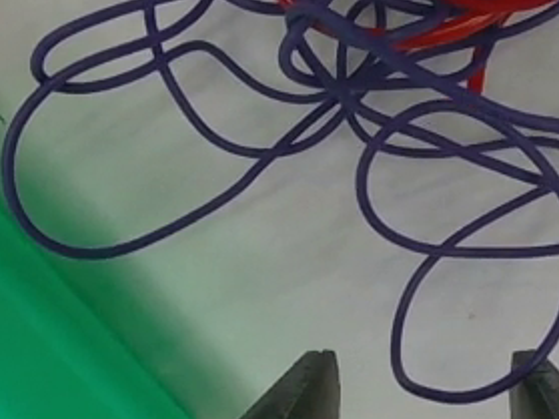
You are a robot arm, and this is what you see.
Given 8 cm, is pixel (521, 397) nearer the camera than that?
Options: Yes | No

No

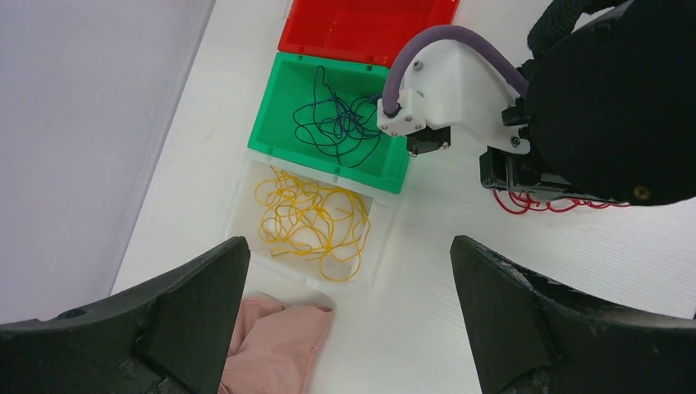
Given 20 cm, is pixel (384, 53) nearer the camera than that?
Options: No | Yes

No

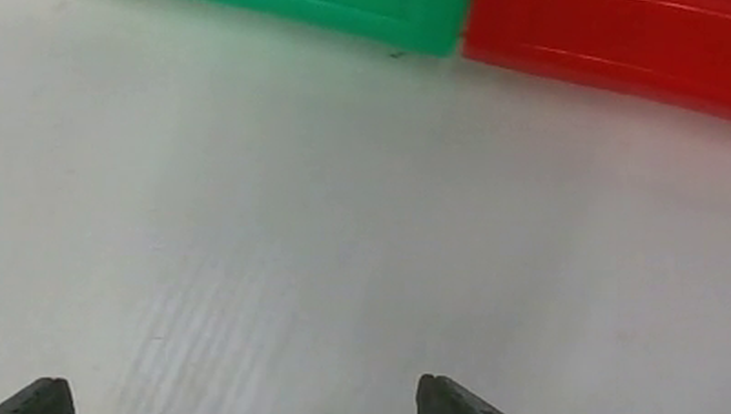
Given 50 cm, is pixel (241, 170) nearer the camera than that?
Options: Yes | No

Yes

